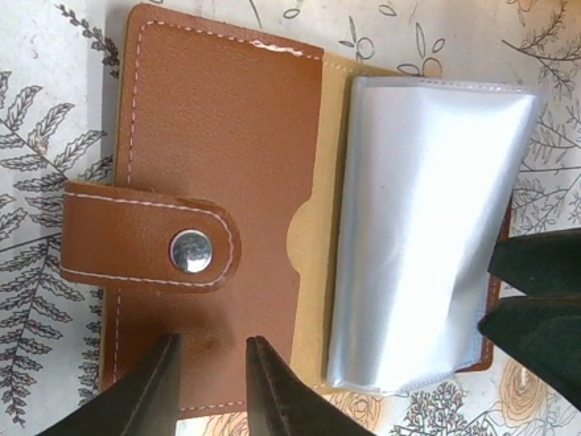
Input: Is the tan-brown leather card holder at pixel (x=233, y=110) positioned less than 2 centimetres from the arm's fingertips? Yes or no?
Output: No
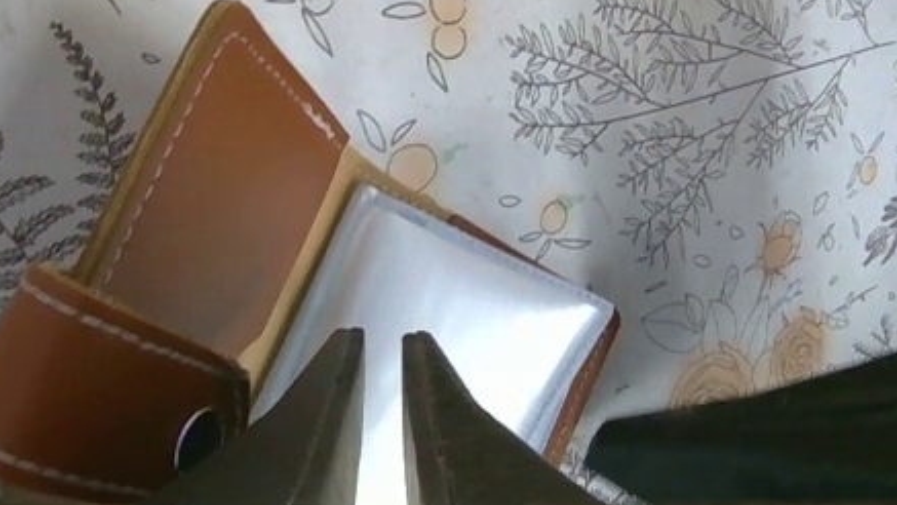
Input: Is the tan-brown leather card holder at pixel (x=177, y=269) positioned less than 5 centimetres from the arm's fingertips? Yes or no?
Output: Yes
